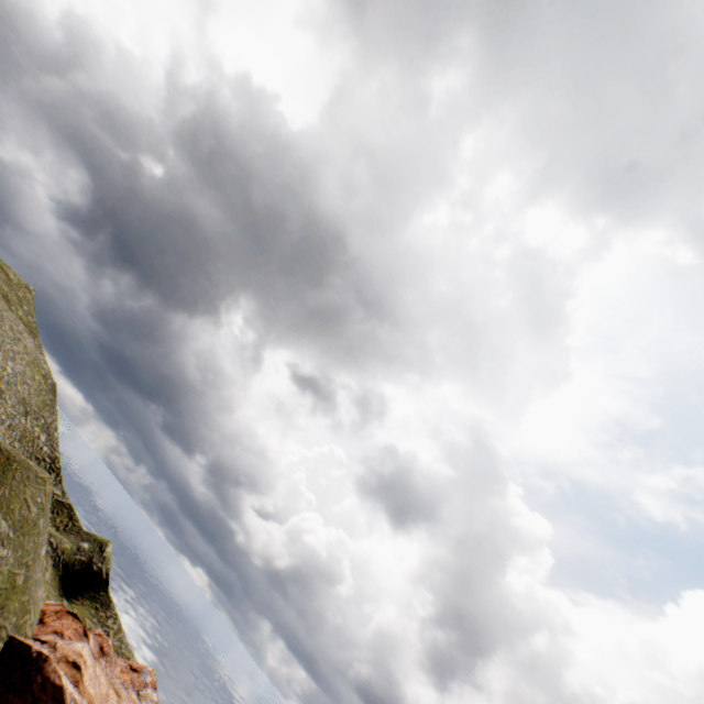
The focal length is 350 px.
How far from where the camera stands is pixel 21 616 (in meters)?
21.0

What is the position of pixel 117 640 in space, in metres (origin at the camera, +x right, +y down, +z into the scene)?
(-22.68, 27.89, 34.00)

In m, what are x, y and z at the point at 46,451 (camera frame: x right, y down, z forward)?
(-40.32, 13.15, 46.50)

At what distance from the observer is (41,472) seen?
2495 centimetres

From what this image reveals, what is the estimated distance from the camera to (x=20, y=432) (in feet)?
141

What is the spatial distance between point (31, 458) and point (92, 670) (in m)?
31.1

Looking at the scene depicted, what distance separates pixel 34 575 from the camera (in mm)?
23016

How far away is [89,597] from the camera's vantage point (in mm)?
35438

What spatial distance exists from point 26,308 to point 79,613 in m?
57.7

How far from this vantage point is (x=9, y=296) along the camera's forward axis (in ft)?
194

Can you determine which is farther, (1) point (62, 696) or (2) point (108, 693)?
(2) point (108, 693)

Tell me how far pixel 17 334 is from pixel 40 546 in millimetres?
39232

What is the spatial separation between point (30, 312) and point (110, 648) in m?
64.6

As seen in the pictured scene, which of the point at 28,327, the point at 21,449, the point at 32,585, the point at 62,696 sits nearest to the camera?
the point at 62,696

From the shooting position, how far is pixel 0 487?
2141 cm

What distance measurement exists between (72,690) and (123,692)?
8807 millimetres

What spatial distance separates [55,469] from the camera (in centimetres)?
4612

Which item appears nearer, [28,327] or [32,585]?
[32,585]

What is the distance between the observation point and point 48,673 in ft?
63.9

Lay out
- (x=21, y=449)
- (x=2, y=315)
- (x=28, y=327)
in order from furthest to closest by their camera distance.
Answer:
(x=28, y=327) > (x=2, y=315) > (x=21, y=449)

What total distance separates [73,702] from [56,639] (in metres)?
4.32

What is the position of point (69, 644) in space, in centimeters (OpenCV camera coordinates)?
(-1837, 1902, 2292)

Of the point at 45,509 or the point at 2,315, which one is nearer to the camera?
the point at 45,509
